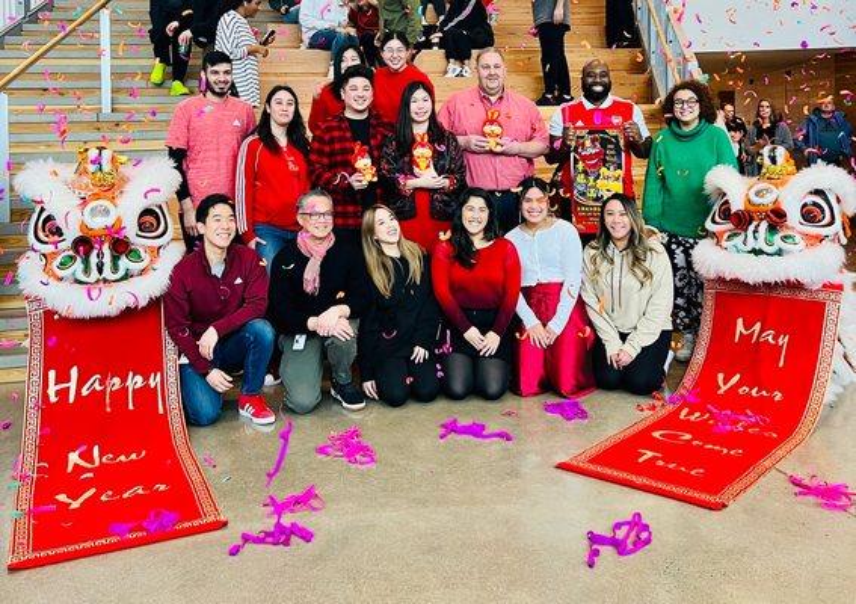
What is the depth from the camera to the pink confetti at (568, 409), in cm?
360.7
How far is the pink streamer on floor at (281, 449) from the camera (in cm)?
317.5
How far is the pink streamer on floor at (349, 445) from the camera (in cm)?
319.9
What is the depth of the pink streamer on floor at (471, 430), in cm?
337.1
